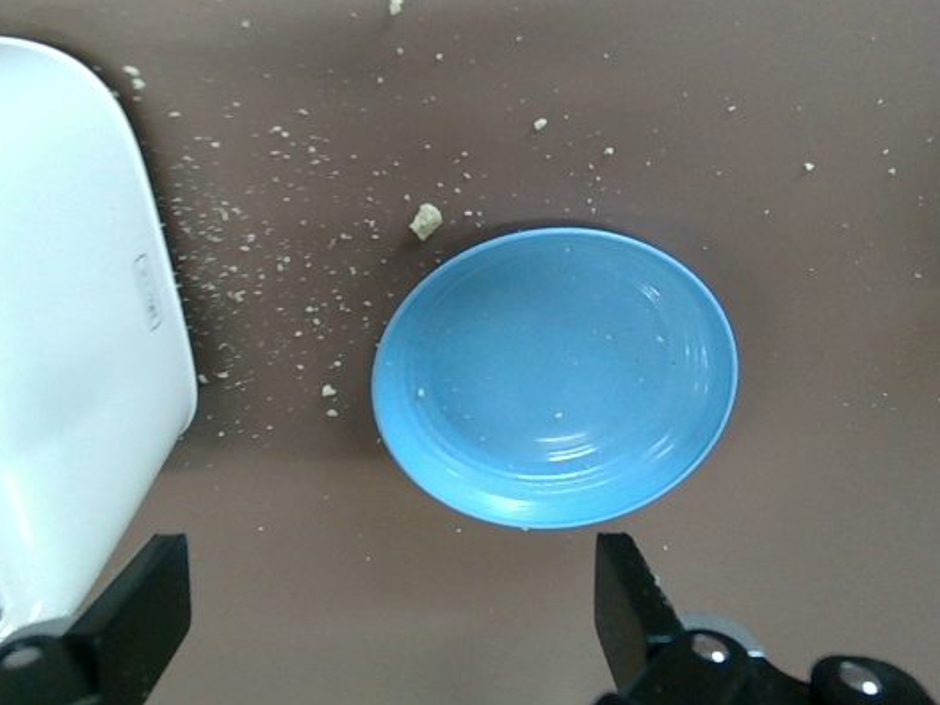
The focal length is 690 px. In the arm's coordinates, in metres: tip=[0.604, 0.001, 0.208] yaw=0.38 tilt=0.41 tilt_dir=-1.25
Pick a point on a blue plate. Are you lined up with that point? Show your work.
Blue plate: pixel (556, 378)
Going straight down, the gripper lands at: (426, 211)
Gap right in the picture: about 0.070 m
Gap up in the picture: about -0.101 m
Picture right, in the arm's axes = (cos(yaw), sin(yaw)) = (cos(0.38), sin(0.38)) = (0.929, 0.371)
Picture up, in the arm's axes = (-sin(yaw), cos(yaw)) = (-0.371, 0.929)
Move = gap right * picture right + gap up * picture up = 0.070 * (0.929, 0.371) + (-0.101) * (-0.371, 0.929) = (0.103, -0.068) m
New position = tip + move = (0.604, 0.001) + (0.103, -0.068) = (0.707, -0.067) m
Distance to move = sqrt(0.103^2 + (-0.068)^2) = 0.123 m
Lined up (within 0.02 m)? 0.123 >= 0.02, so no
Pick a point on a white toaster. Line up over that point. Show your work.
White toaster: pixel (6, 333)
Going straight down, the gripper lands at: (426, 211)
Gap right in the picture: about -0.136 m
Gap up in the picture: about 0.012 m, ignoring height (the point only appears below the landing spot because of the viewpoint)
Picture right, in the arm's axes = (cos(yaw), sin(yaw)) = (cos(0.38), sin(0.38)) = (0.929, 0.371)
Picture up, in the arm's axes = (-sin(yaw), cos(yaw)) = (-0.371, 0.929)
Move = gap right * picture right + gap up * picture up = -0.136 * (0.929, 0.371) + 0.012 * (-0.371, 0.929) = (-0.131, -0.039) m
New position = tip + move = (0.604, 0.001) + (-0.131, -0.039) = (0.473, -0.038) m
Distance to move = sqrt((-0.131)^2 + (-0.039)^2) = 0.137 m
Lined up before the move (within 0.02 m)? 0.137 >= 0.02, so no
